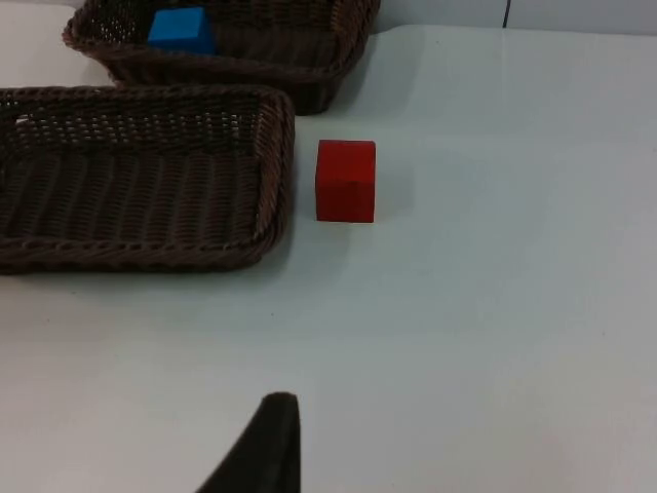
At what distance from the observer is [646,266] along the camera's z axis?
486mm

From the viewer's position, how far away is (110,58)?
594mm

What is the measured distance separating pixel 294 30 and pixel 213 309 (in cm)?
37.5

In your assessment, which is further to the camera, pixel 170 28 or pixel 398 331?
pixel 170 28

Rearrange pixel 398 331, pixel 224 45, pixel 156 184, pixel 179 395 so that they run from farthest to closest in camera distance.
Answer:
pixel 224 45, pixel 156 184, pixel 398 331, pixel 179 395

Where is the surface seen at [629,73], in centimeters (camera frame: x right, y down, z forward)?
(31.1, -19.7, 65.0)

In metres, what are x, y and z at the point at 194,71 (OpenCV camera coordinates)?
(-0.123, -0.180, 0.587)

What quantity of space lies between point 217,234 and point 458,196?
20.8cm

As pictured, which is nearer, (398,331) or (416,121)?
(398,331)

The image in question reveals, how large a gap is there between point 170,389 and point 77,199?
204mm

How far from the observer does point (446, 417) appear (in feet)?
1.342

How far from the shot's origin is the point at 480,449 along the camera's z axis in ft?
1.297

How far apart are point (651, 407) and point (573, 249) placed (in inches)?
5.45

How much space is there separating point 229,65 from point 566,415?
40.3 cm

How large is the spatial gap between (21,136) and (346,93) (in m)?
0.310

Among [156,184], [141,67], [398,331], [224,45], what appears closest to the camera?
[398,331]

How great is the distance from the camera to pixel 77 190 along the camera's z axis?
1.772 feet

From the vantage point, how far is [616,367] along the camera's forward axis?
1.411 ft

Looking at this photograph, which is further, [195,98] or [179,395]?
[195,98]

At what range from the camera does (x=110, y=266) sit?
480mm

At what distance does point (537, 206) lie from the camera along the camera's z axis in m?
0.531

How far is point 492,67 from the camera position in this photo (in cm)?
66.4

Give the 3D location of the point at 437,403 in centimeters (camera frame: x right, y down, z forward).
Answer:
(7.3, 9.2, 41.6)
